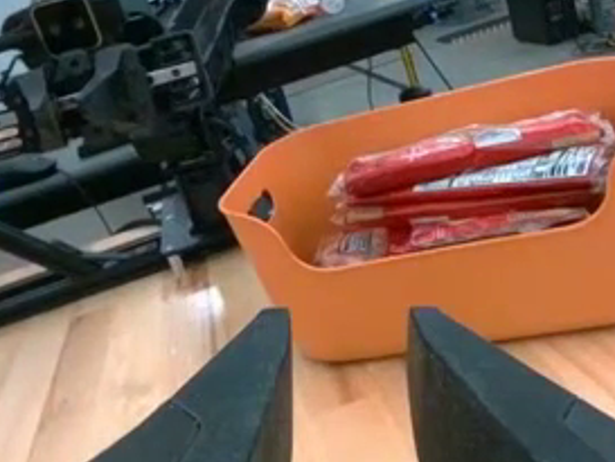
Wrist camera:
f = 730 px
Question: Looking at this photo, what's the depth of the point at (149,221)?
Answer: About 0.871 metres.

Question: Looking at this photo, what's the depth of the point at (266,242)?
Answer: About 0.441 metres.

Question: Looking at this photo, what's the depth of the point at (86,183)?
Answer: About 1.006 metres.

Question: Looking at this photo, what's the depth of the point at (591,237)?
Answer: About 0.396 metres.

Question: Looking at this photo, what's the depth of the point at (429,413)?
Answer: About 0.093 metres.

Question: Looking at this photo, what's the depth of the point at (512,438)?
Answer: About 0.069 metres.

